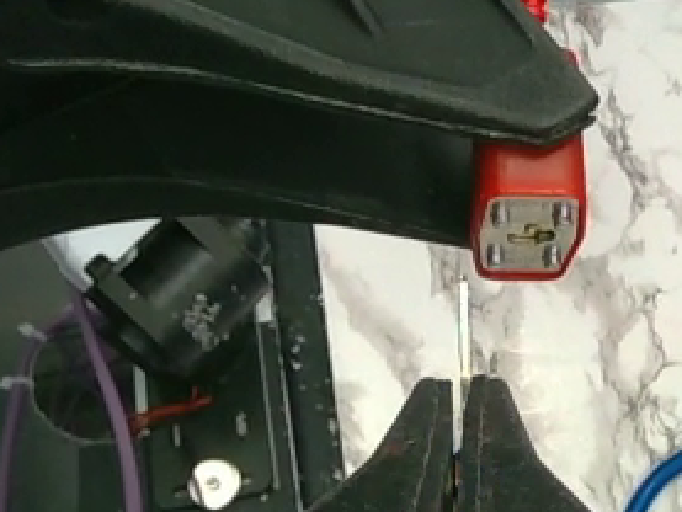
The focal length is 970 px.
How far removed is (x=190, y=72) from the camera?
0.530 ft

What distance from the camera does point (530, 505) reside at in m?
0.09

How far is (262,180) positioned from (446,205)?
0.119 ft

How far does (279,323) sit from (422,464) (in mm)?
541

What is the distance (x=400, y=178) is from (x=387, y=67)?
0.129 ft

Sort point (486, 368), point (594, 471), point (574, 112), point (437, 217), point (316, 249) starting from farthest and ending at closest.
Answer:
1. point (316, 249)
2. point (486, 368)
3. point (594, 471)
4. point (437, 217)
5. point (574, 112)

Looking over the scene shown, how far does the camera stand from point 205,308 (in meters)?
0.52

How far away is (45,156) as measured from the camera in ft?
0.66

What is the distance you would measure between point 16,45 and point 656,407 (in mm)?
510

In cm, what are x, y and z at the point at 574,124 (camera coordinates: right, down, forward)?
(3.8, -2.1, 15.3)

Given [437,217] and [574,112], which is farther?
[437,217]

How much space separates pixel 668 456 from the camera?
572mm

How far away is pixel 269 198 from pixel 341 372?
0.43 metres

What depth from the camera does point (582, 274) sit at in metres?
0.63

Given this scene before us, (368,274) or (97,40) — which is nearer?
(97,40)

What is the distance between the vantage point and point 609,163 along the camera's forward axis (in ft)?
2.20

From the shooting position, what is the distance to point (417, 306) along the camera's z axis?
63.4cm

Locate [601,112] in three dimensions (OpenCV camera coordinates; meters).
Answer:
(0.191, -0.106, 0.691)

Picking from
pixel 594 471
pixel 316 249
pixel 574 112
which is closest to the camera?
pixel 574 112

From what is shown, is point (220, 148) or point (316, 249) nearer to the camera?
point (220, 148)

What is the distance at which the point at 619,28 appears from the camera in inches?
28.49

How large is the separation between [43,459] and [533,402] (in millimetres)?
297

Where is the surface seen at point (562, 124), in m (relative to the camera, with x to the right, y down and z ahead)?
(0.035, -0.021, 0.151)
